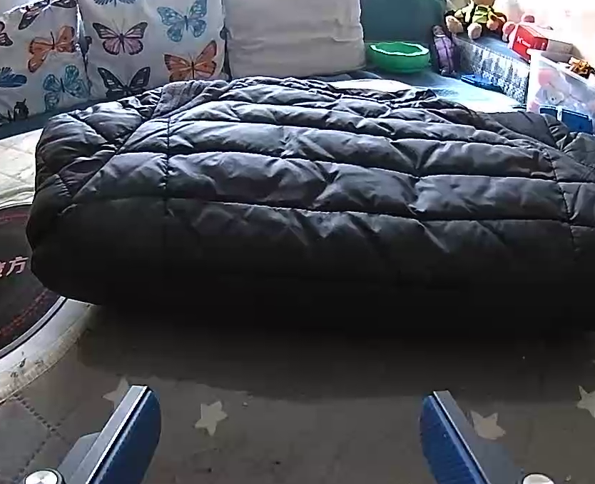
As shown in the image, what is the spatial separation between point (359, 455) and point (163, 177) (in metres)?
0.177

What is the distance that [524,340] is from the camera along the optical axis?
0.799 ft

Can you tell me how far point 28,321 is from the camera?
252 millimetres

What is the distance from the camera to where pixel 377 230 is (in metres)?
0.215

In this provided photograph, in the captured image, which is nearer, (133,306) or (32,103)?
(133,306)

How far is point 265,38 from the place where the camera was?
1.716 meters

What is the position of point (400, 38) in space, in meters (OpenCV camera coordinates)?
(0.514, -1.020, 1.978)

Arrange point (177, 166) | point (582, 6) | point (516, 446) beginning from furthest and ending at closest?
point (582, 6)
point (177, 166)
point (516, 446)

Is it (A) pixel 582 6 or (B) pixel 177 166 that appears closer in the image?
(B) pixel 177 166

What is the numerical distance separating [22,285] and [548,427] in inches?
14.19

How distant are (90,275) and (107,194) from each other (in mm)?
45

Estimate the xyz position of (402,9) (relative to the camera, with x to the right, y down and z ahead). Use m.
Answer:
(0.520, -1.163, 1.915)

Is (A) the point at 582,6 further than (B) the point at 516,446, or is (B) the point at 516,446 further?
(A) the point at 582,6

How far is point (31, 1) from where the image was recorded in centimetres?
147.4

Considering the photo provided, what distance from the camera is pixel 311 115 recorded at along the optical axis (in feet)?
0.937

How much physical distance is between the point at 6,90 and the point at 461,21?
2.152m

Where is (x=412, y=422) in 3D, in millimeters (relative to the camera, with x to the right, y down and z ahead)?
(58, 90, 201)

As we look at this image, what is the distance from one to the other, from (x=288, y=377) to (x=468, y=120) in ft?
0.799

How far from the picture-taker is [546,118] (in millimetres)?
304

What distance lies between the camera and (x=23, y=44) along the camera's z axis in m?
1.381

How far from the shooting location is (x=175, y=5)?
1538 mm

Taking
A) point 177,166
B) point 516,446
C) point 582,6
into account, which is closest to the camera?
point 516,446

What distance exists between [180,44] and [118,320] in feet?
5.371
